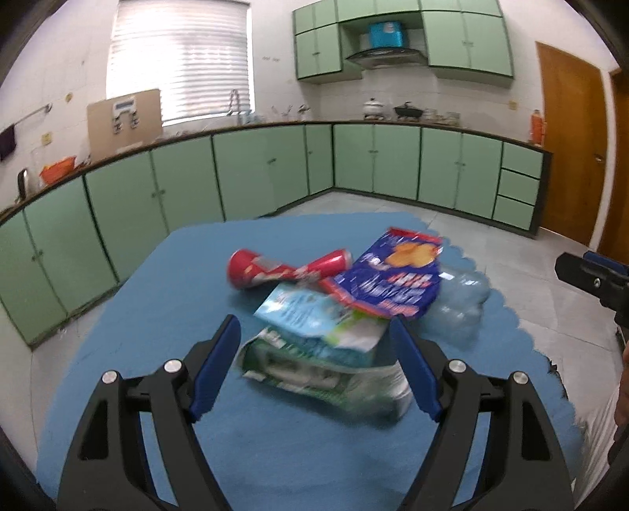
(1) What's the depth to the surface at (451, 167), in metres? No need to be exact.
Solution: Roughly 1.69 m.
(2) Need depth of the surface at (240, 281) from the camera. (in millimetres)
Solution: Estimated at 265 mm.
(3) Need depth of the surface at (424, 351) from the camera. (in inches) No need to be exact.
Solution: About 3 in from the camera.
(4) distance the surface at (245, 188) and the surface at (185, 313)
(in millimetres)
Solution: Approximately 1569 mm.
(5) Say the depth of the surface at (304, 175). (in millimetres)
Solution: Looks like 2142 mm.
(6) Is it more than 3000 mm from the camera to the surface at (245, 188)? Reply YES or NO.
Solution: NO.
